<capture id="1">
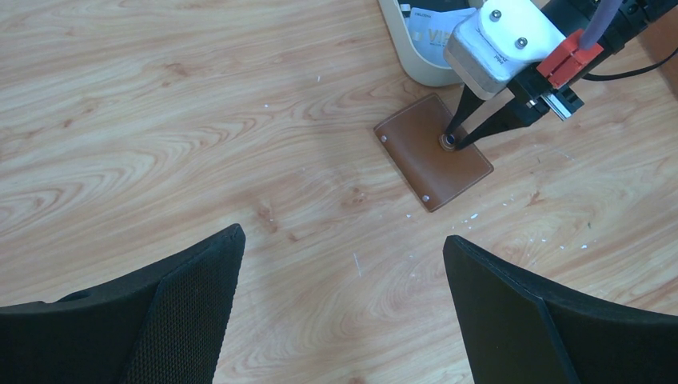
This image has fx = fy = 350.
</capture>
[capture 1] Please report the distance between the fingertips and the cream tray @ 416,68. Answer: About 270 millimetres.
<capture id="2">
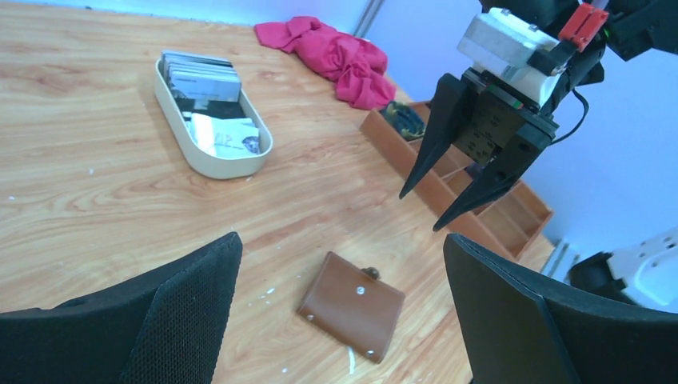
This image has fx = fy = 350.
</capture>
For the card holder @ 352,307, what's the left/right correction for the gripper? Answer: Right by 7 millimetres.
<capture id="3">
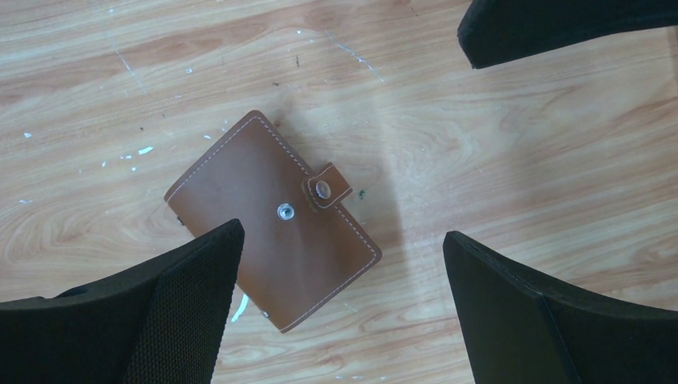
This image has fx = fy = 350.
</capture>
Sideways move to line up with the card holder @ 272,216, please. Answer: Left by 39 millimetres.
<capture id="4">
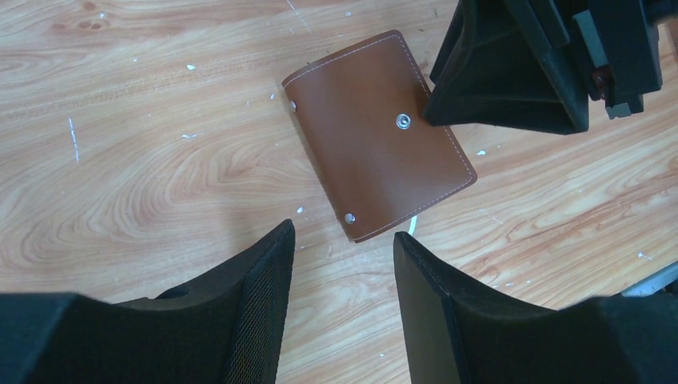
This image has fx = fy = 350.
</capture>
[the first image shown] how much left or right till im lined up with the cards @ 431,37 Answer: Right by 89 millimetres.
